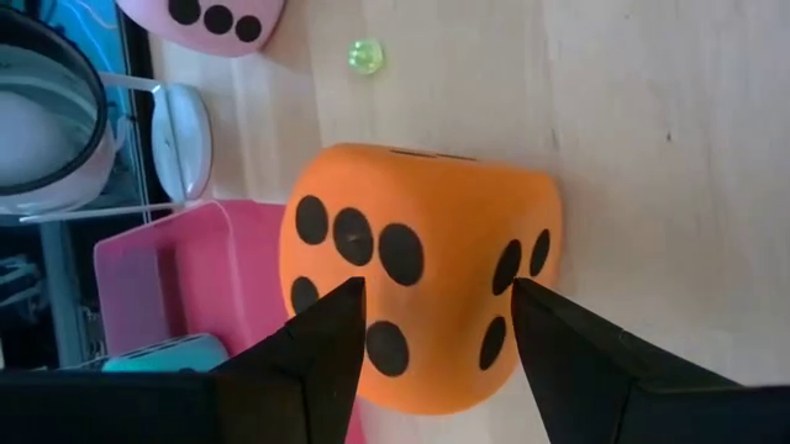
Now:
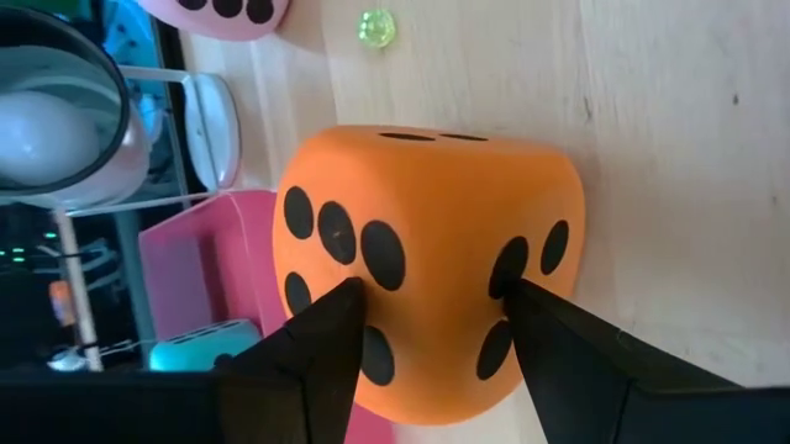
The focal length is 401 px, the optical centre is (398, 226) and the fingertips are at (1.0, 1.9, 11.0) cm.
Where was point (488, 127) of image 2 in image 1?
[469, 151]
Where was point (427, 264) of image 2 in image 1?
[441, 263]
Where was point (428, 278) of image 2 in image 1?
[441, 275]
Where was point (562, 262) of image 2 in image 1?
[545, 265]
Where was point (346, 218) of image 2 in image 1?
[364, 223]
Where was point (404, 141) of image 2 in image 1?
[413, 157]
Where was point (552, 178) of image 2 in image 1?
[539, 192]
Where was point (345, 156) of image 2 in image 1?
[362, 167]
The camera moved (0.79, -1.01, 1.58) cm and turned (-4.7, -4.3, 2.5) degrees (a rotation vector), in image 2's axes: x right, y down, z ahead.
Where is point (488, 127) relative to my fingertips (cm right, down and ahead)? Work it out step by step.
Same point in image 1: (469, 151)
Lens distortion: small
With the camera's turn undone = (469, 151) rotated by (4.7, 4.3, -2.5) degrees = (498, 111)
Disparity in y = 111 - 127 = -16 px
Pixels from centre = 111 - 226 = -115 px
Depth = (focal length * move down - pixels from centre * move ahead) / disparity = (401 * (-1.01) - (-115) * 1.58) / (-16) = (-405.01 - (-181.7)) / (-16) = -223.31 / (-16) = 14.0 cm
Right of the camera = (x - centre x) * depth / focal length = (488 - 398) * 14.0 / 401 = 3.1 cm
Down from the camera = (y - centre y) * depth / focal length = (127 - 226) * 14.0 / 401 = -3.5 cm
Offset = (right, down, depth) - fingertips = (3.1, -3.5, 14.0) - (1.0, 1.9, 11.0) = (2.1, -5.4, 3.0) cm
Between the fingers? no
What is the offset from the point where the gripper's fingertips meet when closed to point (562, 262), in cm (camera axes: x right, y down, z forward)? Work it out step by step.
Same point in image 1: (545, 265)
Lens distortion: small
With the camera's turn undone = (545, 265) rotated by (4.7, 4.3, -2.5) degrees = (580, 225)
Disparity in y = 225 - 262 = -37 px
Pixels from centre = 225 - 226 = -1 px
Depth = (focal length * move down - pixels from centre * move ahead) / disparity = (401 * (-1.01) - (-1) * 1.58) / (-37) = (-405.01 - (-1.58)) / (-37) = -403.43 / (-37) = 10.9 cm
Right of the camera = (x - centre x) * depth / focal length = (562 - 398) * 10.9 / 401 = 4.5 cm
Down from the camera = (y - centre y) * depth / focal length = (262 - 226) * 10.9 / 401 = 1.0 cm
Offset = (right, down, depth) - fingertips = (4.5, 1.0, 10.9) - (1.0, 1.9, 11.0) = (3.5, -0.9, -0.1) cm
Between the fingers? maybe
